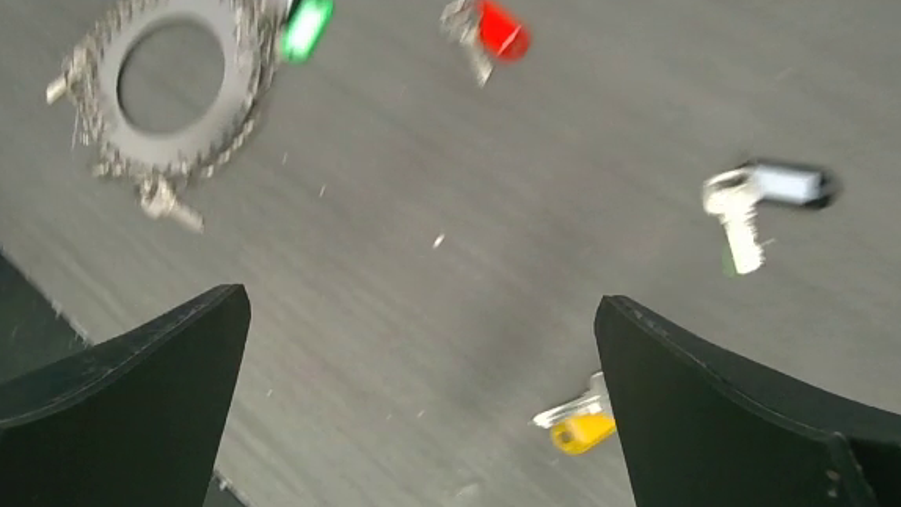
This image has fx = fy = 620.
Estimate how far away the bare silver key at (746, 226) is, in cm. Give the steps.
Physical size: about 4.9 cm
Edges: (719, 174), (764, 260)
Size in the image = sqrt((764 - 719)^2 + (260 - 174)^2) = 97 px
Depth = focal length * physical size / size in the image = 620 * 4.9 / 97 = 31.3 cm
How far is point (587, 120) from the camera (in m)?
0.344
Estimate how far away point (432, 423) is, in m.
0.337
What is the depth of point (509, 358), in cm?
33.3
